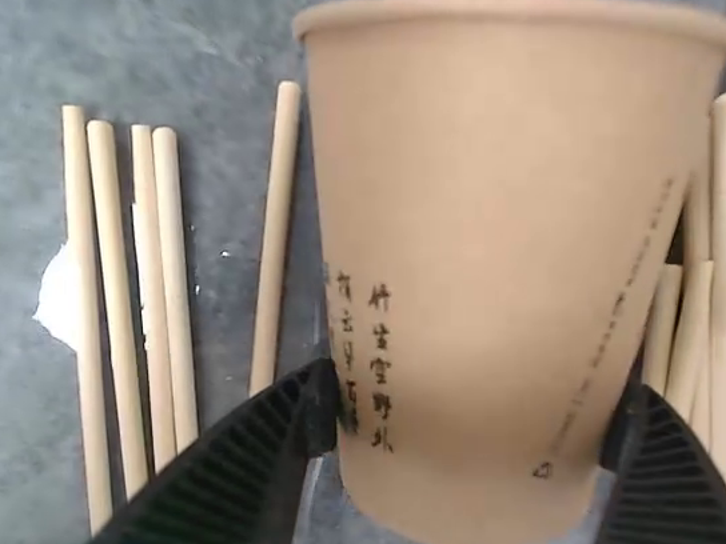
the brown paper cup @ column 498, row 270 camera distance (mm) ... 87
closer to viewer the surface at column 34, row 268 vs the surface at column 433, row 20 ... surface at column 433, row 20
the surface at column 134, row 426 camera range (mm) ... 159
